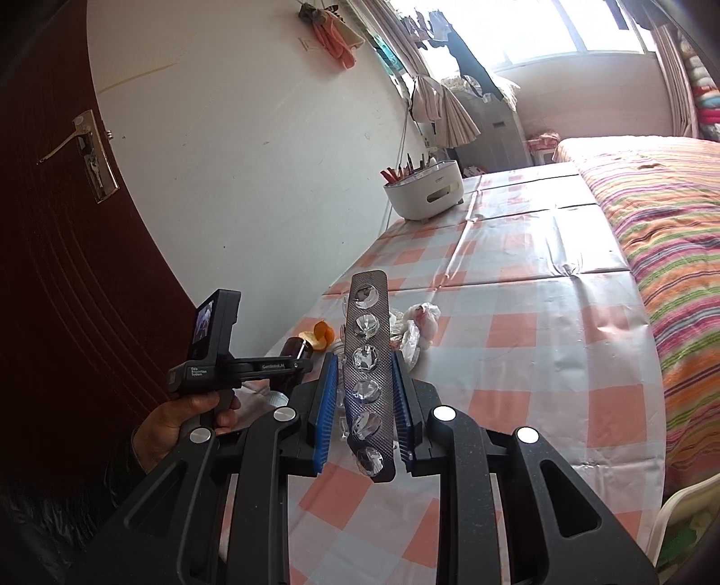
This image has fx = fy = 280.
Can you tell how far the surface at (x=366, y=232) is from the camera?
Answer: Roughly 41.1 in.
Find the distance between the emptied foil blister strip near (x=369, y=369) and the camera.
Answer: Roughly 4.1 in.
Would you say the checked worktop near (x=518, y=360) or the surface at (x=344, y=132) is farther from the camera?
Answer: The surface at (x=344, y=132).
camera to the surface at (x=306, y=355) distance pls
Answer: Roughly 15.1 in.
farther from camera: the surface at (x=227, y=290) than the surface at (x=431, y=149)?
Answer: No.
If you measured from the camera, would the surface at (x=533, y=369) or the surface at (x=549, y=160) be closer?
Answer: The surface at (x=533, y=369).
What is the true 3D distance from the checked worktop near (x=518, y=360) to the emptied foil blister strip near (x=369, y=369)?
Answer: Roughly 8.2 in.
